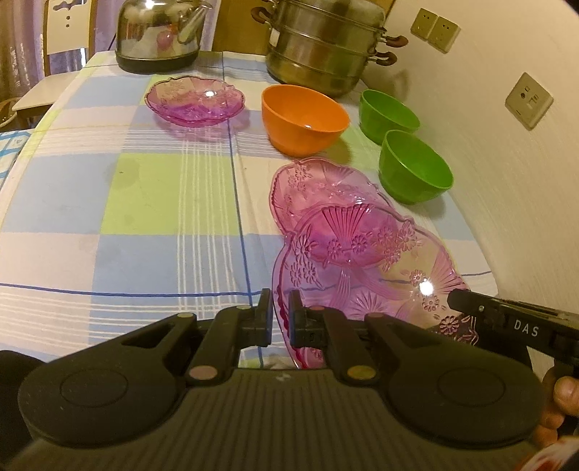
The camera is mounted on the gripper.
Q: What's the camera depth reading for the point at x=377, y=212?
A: 22.3 cm.
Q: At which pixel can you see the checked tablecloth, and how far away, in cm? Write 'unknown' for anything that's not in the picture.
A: x=144, y=202, 31.0 cm
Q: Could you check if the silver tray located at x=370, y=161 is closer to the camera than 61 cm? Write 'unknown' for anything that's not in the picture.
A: unknown
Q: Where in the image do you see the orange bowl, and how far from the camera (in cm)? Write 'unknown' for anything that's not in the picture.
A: x=304, y=116, 46.5 cm
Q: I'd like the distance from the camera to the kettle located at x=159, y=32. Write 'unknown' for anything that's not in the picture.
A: 43.0 cm.
